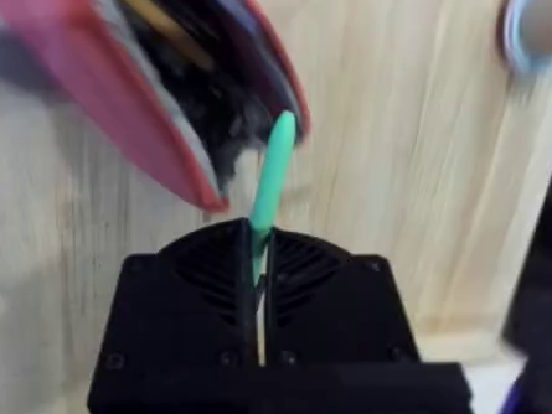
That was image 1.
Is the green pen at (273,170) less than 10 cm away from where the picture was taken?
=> no
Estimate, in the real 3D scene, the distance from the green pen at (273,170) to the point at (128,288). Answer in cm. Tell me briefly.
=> Around 7.0 cm.
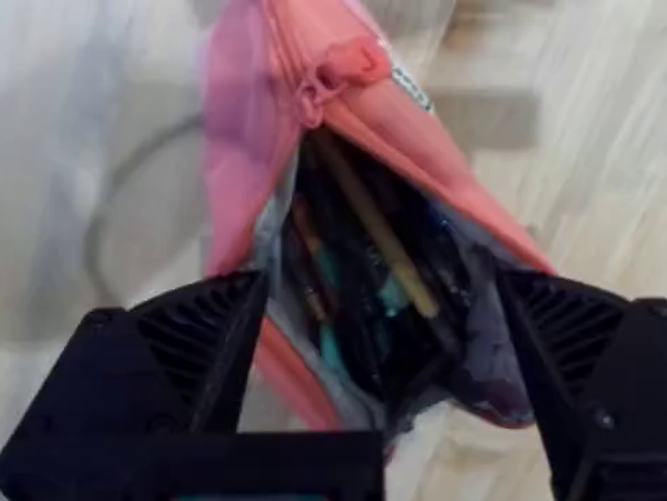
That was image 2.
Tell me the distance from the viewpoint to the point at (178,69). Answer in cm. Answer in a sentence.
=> I'd estimate 25.4 cm.
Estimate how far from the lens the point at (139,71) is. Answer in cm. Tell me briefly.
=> Maybe 25.5 cm.
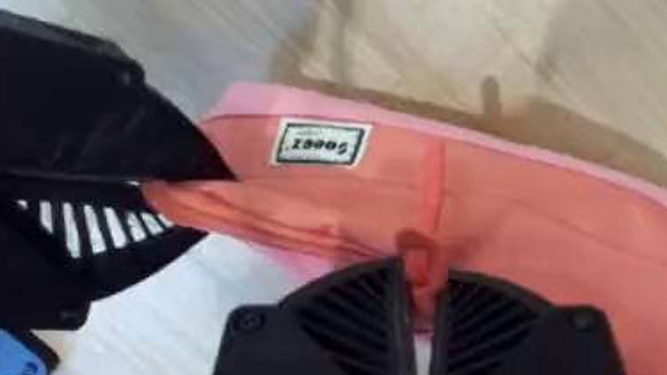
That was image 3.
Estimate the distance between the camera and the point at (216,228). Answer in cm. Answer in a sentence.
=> It's about 21.9 cm away.
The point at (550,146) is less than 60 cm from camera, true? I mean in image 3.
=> yes
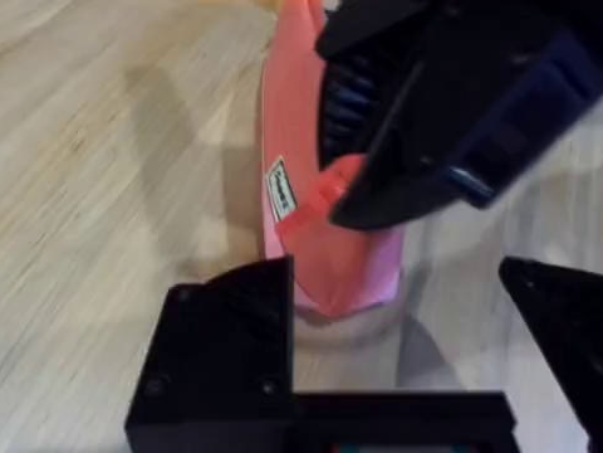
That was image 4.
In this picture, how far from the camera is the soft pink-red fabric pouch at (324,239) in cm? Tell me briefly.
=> 20.9 cm from the camera.
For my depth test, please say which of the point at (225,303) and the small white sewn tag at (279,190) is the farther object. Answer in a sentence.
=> The small white sewn tag at (279,190) is deeper.
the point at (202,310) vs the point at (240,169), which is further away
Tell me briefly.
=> The point at (240,169), by depth.
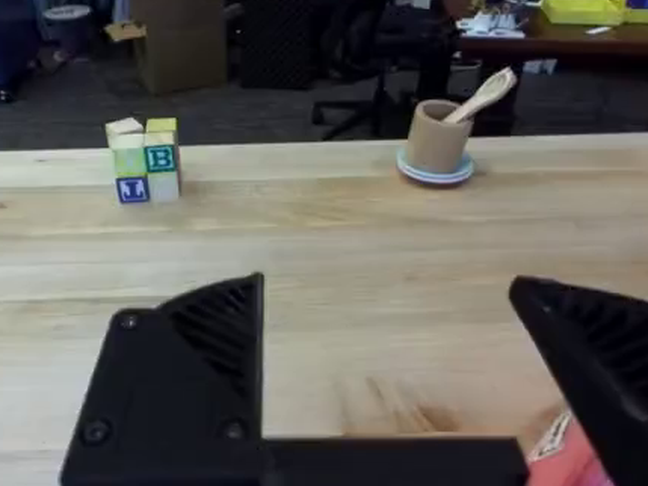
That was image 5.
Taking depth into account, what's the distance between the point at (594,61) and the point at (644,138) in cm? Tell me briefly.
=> Estimated: 321.6 cm.
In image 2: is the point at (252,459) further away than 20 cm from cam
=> no
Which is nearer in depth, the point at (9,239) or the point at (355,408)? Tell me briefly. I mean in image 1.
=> Looks like the point at (355,408).
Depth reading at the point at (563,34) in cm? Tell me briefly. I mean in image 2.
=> 24.3 cm from the camera.
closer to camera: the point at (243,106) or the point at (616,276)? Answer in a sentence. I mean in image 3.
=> That would be the point at (616,276).
